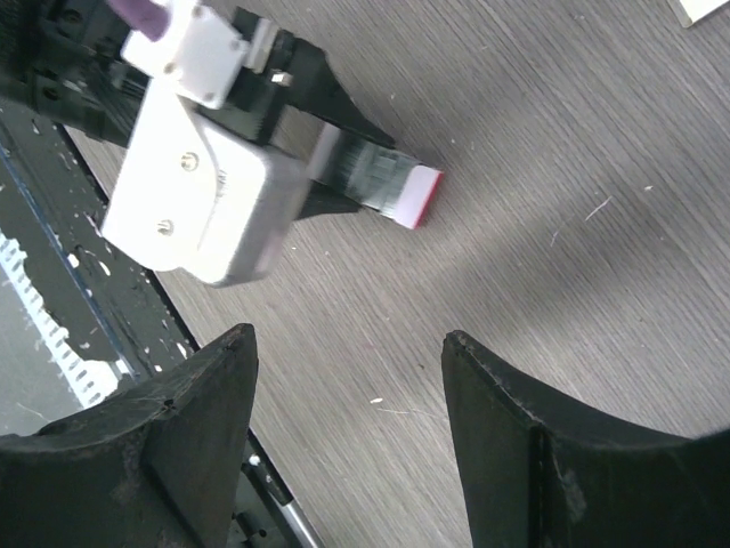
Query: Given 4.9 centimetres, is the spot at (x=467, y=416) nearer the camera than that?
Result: No.
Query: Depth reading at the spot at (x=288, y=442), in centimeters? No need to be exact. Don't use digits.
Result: Thirty-four centimetres.
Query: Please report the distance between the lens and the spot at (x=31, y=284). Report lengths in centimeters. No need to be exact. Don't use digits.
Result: Forty centimetres.
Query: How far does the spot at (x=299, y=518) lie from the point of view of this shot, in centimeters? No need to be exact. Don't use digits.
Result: Thirty-four centimetres.
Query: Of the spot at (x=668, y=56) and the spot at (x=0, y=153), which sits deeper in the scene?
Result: The spot at (x=0, y=153).
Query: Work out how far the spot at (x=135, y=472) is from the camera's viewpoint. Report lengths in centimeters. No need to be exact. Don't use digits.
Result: Seven centimetres.
